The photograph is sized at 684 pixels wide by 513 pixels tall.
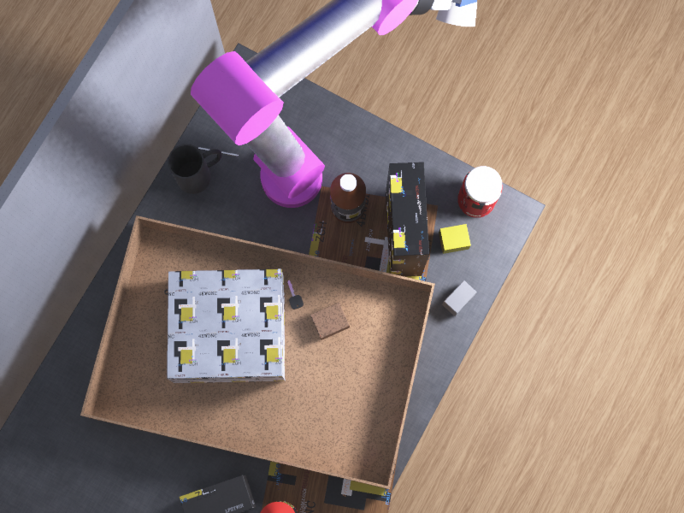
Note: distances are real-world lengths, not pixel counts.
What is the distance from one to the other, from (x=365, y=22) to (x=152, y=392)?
2.778 feet

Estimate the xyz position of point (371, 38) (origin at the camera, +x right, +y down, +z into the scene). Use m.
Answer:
(0.083, -0.615, 3.127)

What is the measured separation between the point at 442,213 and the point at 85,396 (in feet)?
2.63

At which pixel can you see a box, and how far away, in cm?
(407, 219), 204.2 cm

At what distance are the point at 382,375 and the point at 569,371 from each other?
2.988 feet

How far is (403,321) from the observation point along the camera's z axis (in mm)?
2210

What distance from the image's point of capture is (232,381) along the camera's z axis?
2181mm

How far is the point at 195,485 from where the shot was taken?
214.9 cm

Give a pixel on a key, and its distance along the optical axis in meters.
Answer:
(295, 298), 2.217 meters

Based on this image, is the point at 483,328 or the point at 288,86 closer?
the point at 288,86

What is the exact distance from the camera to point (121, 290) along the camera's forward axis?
85.99 inches

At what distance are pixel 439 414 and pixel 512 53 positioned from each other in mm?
1029

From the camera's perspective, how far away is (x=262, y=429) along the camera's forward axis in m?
2.17

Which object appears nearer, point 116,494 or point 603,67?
point 116,494

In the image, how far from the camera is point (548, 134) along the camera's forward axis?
3.07 metres

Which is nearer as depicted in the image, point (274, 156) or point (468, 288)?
point (274, 156)

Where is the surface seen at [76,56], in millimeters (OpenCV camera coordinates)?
(-745, -560, 3119)

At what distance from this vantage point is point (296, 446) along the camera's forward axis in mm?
2160

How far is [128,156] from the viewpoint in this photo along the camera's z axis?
88.11 inches
